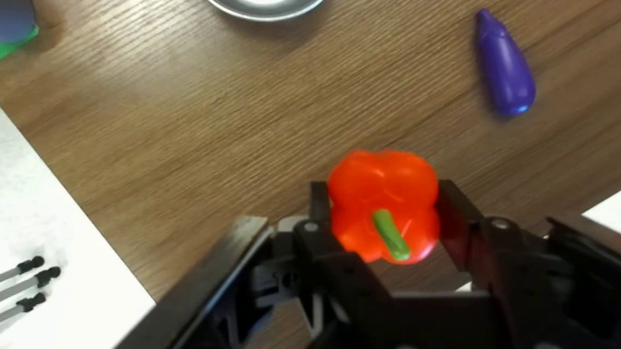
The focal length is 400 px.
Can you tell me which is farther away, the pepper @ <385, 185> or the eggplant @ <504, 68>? the eggplant
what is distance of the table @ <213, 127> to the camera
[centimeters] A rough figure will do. approximately 32 cm
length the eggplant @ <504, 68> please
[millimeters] approximately 88 mm
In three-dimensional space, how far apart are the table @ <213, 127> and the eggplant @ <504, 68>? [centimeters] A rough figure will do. approximately 24 cm
